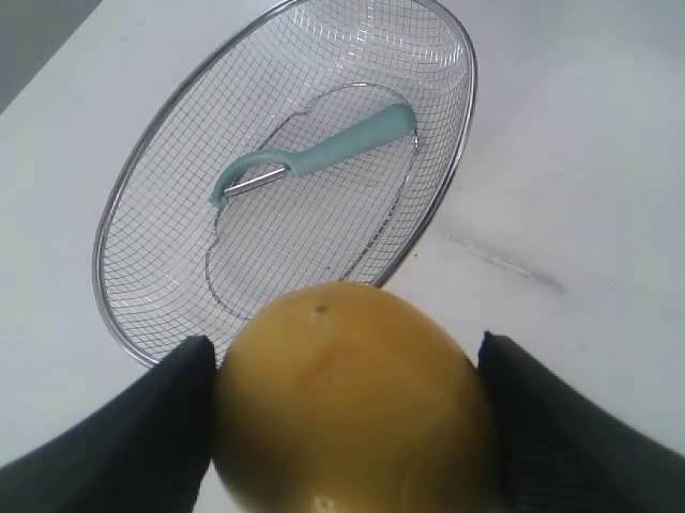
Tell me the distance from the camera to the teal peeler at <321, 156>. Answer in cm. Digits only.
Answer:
40.0
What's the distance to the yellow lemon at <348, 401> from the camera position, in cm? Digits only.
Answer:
9.1
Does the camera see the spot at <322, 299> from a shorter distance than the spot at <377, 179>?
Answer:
Yes
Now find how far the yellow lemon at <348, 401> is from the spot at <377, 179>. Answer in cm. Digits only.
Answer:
31.1
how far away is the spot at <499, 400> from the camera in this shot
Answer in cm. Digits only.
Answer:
10.4
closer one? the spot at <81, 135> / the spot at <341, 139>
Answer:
spot at <341, 139>
